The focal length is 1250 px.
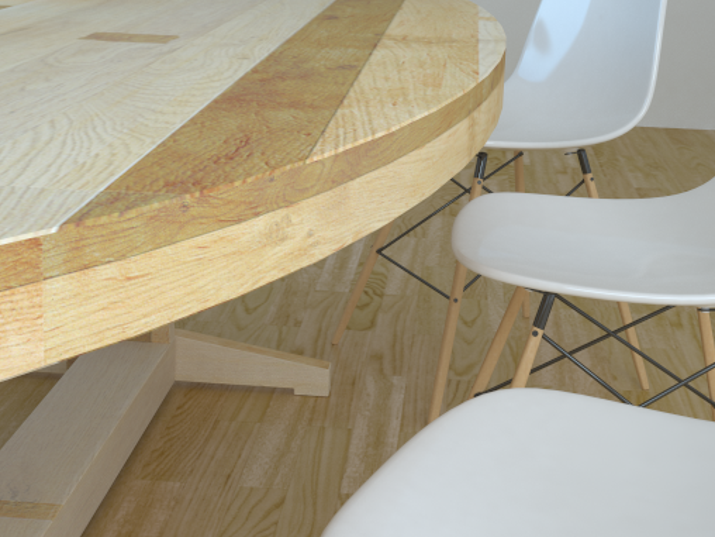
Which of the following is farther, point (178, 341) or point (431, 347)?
point (431, 347)

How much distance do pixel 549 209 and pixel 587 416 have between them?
673mm

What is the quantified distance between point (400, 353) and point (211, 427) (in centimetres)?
48

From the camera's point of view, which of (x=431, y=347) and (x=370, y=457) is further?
(x=431, y=347)

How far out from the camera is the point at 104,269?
2.04 feet

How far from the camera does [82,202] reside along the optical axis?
25.1 inches

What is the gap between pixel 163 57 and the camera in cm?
113

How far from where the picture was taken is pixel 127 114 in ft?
2.83

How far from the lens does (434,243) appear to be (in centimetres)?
316

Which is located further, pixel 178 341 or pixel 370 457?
pixel 178 341

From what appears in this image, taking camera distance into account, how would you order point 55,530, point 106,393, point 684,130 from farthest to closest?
point 684,130 → point 106,393 → point 55,530

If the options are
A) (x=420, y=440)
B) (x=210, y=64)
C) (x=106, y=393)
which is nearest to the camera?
(x=420, y=440)

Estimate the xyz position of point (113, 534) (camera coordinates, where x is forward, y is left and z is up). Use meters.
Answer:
(1.78, 0.33, -0.36)

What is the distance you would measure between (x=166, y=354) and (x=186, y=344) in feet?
0.22

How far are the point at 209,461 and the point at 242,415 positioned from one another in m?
0.18

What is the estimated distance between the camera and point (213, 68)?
1.08 metres

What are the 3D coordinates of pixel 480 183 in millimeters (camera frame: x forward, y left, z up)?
(2131, -211, 144)

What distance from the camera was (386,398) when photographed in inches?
88.1

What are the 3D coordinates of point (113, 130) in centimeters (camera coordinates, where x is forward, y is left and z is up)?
(81, 16, 9)

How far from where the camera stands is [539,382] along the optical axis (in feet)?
7.63

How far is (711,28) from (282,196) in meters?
4.20

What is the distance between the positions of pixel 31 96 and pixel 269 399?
1.35 metres

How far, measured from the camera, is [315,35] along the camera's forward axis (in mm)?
1316
